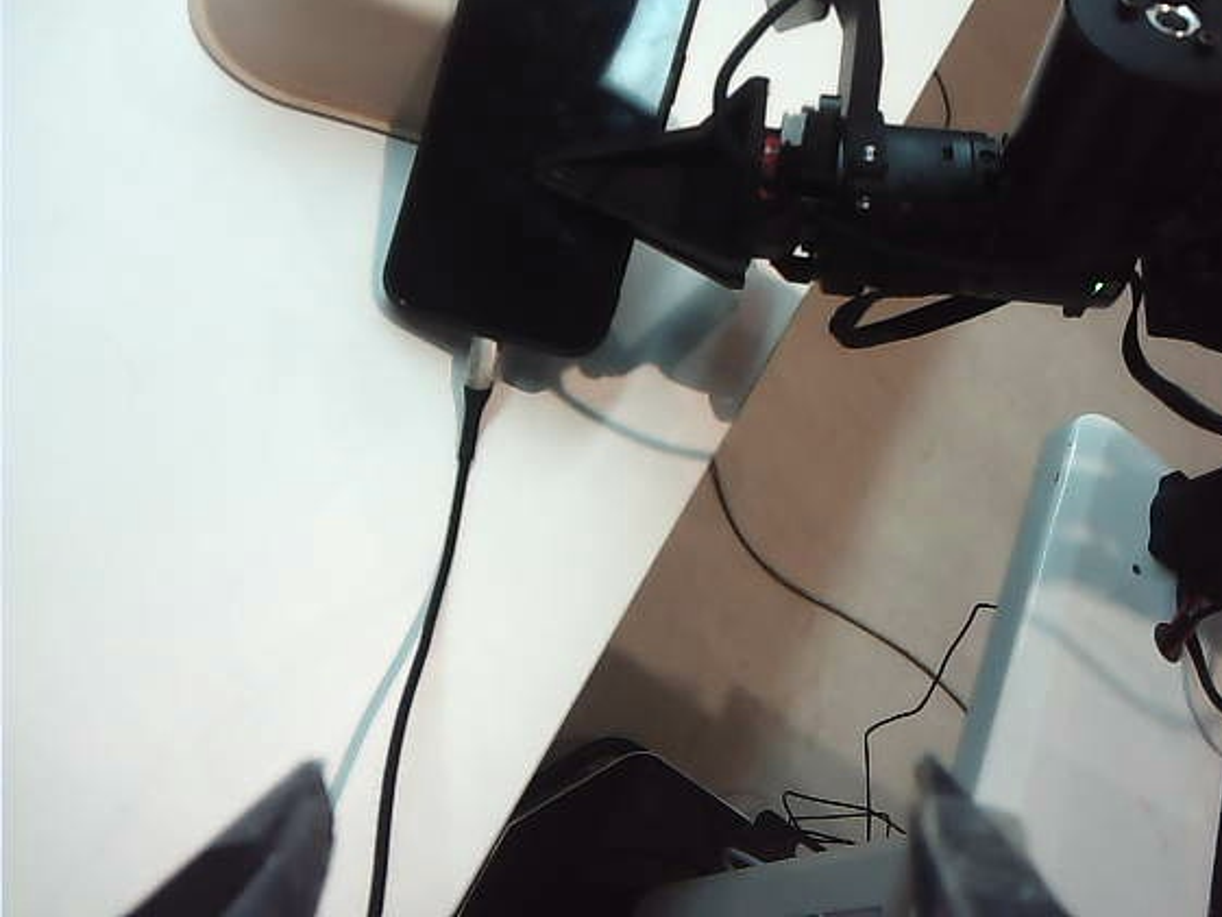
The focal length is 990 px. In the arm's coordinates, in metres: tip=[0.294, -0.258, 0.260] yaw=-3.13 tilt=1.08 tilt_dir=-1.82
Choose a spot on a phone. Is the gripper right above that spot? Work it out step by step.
Phone: at (550, 109)
Going straight down, the gripper lands at: (302, 895)
Error right in the picture ≈ 0.024 m
Error up in the picture ≈ 0.258 m
Picture right, in the arm's axes = (cos(yaw), sin(yaw)) = (cos(-3.13), sin(-3.13)) = (-1.000, -0.012)
Picture up, in the arm's axes = (-sin(yaw), cos(yaw)) = (0.012, -1.000)
Move = error right * picture right + error up * picture up = 0.024 * (-1.000, -0.012) + 0.258 * (0.012, -1.000) = (-0.021, -0.258) m
New position = tip + move = (0.294, -0.258) + (-0.021, -0.258) = (0.273, -0.516) m
Length of the move = sqrt((-0.021)^2 + (-0.258)^2) = 0.259 m
Lined up (within 0.02 m)? 0.259 >= 0.02, so no
